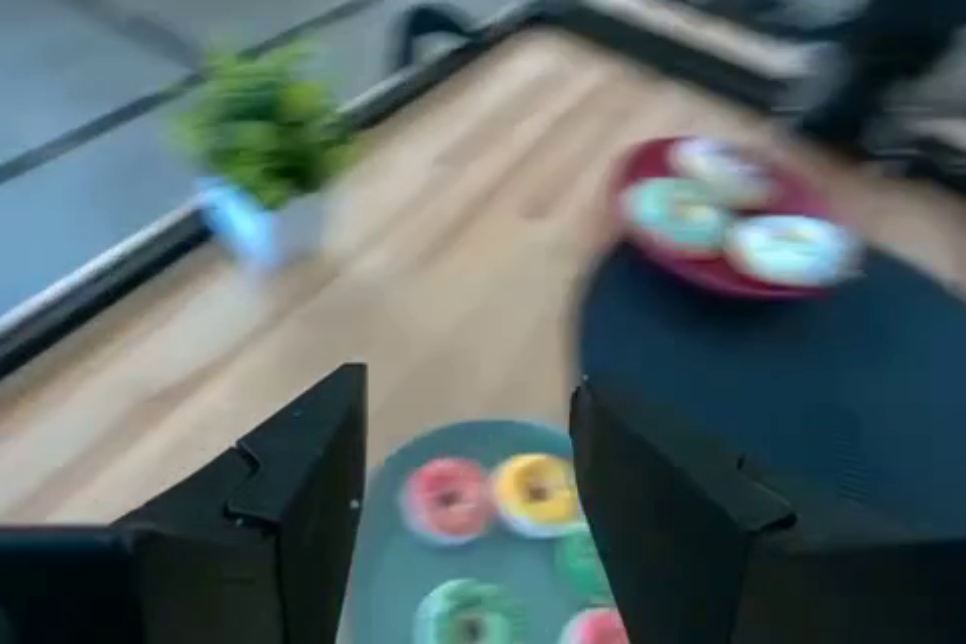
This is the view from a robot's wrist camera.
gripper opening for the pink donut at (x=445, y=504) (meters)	0.05
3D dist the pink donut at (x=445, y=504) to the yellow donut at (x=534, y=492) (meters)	0.05
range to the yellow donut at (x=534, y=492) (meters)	0.37
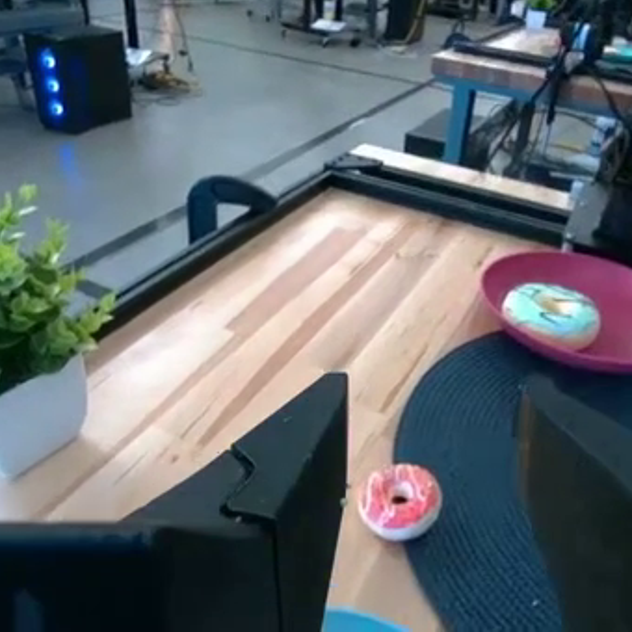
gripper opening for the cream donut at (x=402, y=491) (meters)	0.05
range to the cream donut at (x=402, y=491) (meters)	0.37
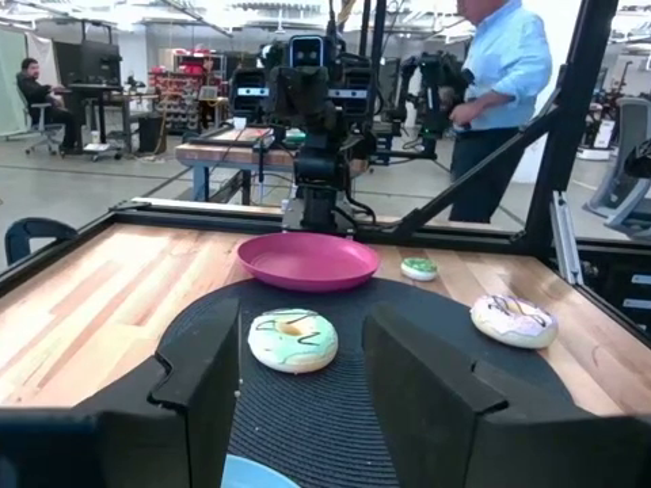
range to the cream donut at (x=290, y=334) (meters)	0.42
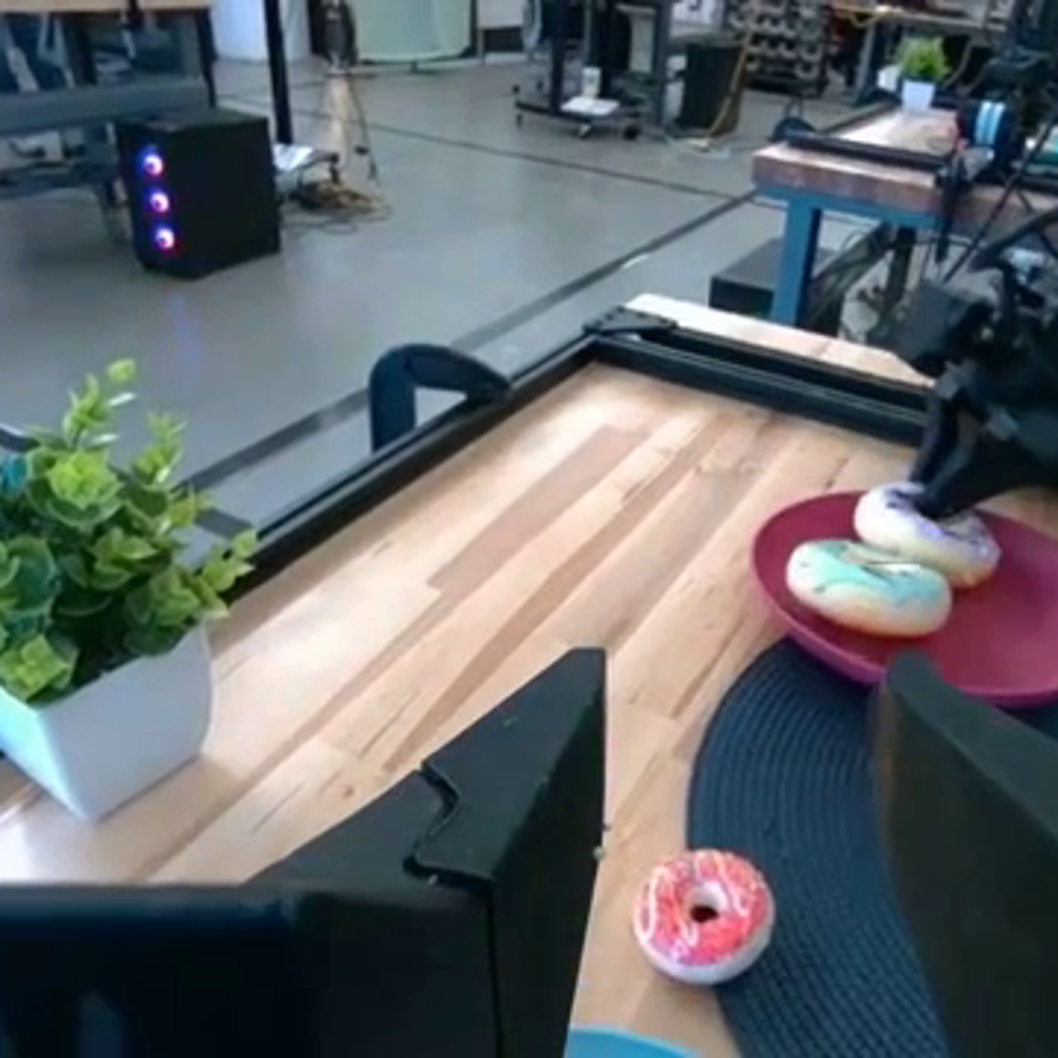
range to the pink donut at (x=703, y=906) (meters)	0.35
